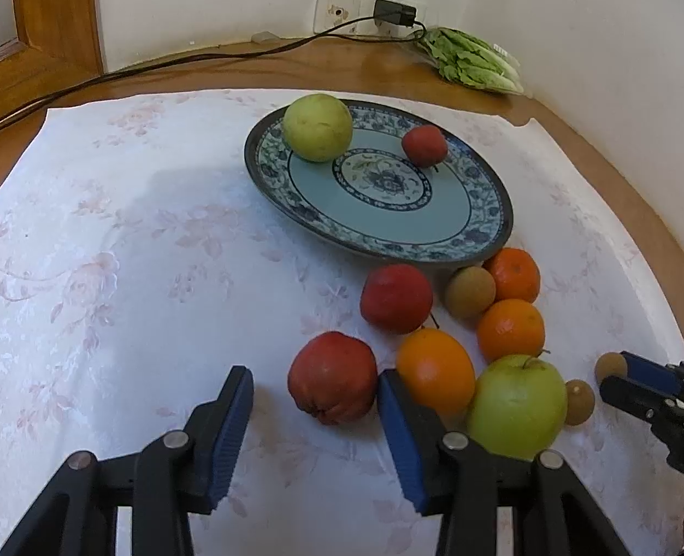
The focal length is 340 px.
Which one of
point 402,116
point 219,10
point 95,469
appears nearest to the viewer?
point 95,469

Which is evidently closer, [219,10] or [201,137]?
[201,137]

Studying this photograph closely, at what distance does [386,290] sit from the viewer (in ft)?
0.443

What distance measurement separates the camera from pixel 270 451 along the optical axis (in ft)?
0.363

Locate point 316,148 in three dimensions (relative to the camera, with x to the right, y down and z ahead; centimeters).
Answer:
(-1.4, -7.7, 18.9)

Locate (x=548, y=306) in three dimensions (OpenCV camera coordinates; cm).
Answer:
(13.8, 1.7, 19.2)

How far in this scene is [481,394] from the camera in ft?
0.384

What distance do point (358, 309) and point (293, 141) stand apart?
109mm

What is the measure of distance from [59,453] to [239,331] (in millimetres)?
97

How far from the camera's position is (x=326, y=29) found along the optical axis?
452 mm

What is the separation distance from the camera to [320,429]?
4.75 inches

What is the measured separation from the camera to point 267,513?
0.316 feet

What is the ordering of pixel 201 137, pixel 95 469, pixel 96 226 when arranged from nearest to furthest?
1. pixel 95 469
2. pixel 96 226
3. pixel 201 137

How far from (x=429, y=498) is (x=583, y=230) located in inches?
11.93

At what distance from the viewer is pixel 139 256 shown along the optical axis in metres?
0.145

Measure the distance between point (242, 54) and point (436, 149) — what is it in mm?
299

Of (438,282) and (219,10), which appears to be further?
(219,10)

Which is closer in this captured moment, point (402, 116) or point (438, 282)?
point (438, 282)

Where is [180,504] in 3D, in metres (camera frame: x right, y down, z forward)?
(-0.035, 0.050, 0.055)

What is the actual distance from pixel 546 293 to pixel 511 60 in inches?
20.70

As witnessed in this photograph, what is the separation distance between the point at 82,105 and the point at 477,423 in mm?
404

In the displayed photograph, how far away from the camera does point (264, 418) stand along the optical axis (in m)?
0.118

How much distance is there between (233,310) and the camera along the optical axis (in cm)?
14.1
